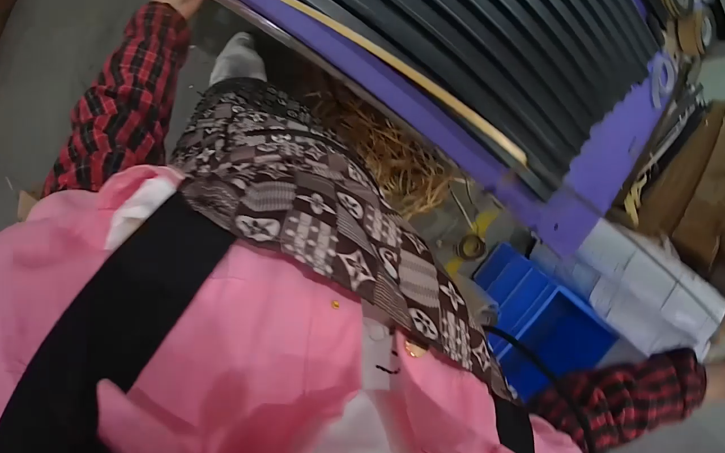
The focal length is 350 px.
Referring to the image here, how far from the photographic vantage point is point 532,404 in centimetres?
29.5

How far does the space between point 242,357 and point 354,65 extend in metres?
0.43

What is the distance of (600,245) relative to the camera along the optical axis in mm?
1191

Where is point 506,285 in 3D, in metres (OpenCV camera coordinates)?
(0.580, 0.243, 1.312)

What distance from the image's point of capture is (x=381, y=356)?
180 mm

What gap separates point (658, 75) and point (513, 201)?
1.638ft

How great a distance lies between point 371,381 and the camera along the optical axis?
17.6cm

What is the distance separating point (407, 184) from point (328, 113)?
0.39 metres

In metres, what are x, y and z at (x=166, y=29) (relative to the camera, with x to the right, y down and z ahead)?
(-0.213, -0.205, 0.285)

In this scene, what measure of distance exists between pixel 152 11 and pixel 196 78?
878 mm

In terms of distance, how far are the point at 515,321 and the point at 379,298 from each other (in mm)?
1213

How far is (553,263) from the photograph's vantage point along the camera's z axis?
1.44 m

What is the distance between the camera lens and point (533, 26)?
446mm

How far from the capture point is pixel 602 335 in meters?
1.52

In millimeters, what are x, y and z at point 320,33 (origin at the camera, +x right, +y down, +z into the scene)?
(-60, -263, 422)

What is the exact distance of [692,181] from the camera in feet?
3.36

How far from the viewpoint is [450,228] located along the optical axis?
1.40 m
